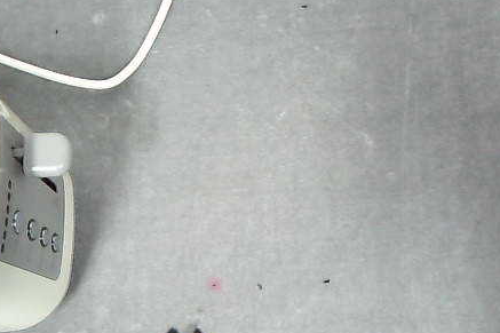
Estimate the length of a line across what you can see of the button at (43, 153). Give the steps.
Real span ≈ 2.6 cm
Edge pixels: (43, 133), (43, 176)
Span in pixels = 176 − 133 = 43 px
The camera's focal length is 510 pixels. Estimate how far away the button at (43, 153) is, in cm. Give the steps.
Distance = focal length × real span ÷ span in pixels = 510 × 2.6 ÷ 43 = 30.8 cm
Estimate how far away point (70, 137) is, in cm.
45.4
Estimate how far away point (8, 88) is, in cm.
47.0
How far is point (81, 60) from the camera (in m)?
0.47
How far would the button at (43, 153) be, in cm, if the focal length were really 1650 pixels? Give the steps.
Distance = focal length × real span ÷ span in pixels = 1650 × 2.6 ÷ 43 = 99.8 cm
